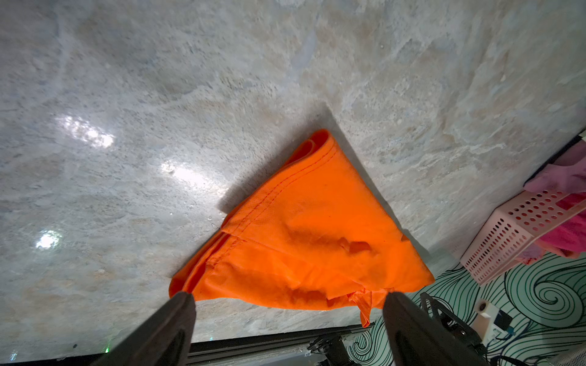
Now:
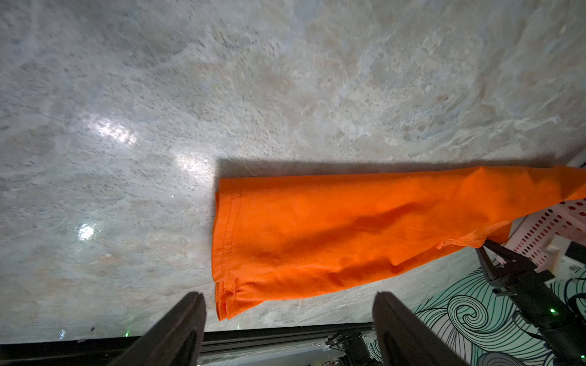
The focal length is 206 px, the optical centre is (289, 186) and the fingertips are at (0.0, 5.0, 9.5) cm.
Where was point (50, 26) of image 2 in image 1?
[76, 70]
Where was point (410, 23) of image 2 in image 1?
[384, 72]
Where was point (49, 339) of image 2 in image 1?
[27, 359]
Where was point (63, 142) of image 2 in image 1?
[73, 167]
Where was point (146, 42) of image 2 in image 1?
[161, 84]
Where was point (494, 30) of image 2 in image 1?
[450, 78]
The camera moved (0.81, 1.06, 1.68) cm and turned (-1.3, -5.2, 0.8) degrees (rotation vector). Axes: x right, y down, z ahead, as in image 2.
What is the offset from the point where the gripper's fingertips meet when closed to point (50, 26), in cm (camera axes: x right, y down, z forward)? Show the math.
Match in image 1: (76, 70)
Lens distortion: small
With the camera's turn undone = (76, 70) rotated by (1.3, 5.2, -0.8) degrees = (108, 76)
Disparity in x = 108 − 50 = 58 px
Pixels from centre = 108 − 289 = -181 px
Depth = (focal length × move right − pixels from centre × move ahead) / disparity = (206 × 0.81 − (-181) × 1.68) / 58 = (166.86 − (-304.08)) / 58 = 470.94 / 58 = 8.1 cm
Right of the camera ≈ -9.4 cm
Down from the camera ≈ -6.0 cm
From the fingertips = (right, down, depth) − fingertips = (-9.4, -6.0, 8.1) − (0.0, 5.0, 9.5) = (-9.4, -11.0, -1.4) cm
Would the fingertips close on that exact spot? no
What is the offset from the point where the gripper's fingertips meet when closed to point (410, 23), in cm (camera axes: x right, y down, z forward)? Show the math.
Match in image 1: (384, 72)
Lens distortion: small
With the camera's turn undone = (384, 72) rotated by (1.3, 5.2, -0.8) degrees = (407, 59)
Disparity in y = 59 − 23 = 36 px
Pixels from centre = 59 − 186 = -127 px
Depth = (focal length × move down − pixels from centre × move ahead) / disparity = (206 × 1.06 − (-127) × 1.68) / 36 = (218.36 − (-213.36)) / 36 = 431.72 / 36 = 12.0 cm
Right of the camera ≈ 7.1 cm
Down from the camera ≈ -8.9 cm
From the fingertips = (right, down, depth) − fingertips = (7.1, -8.9, 12.0) − (0.0, 5.0, 9.5) = (7.1, -13.9, 2.5) cm
Would the fingertips close on that exact spot? no
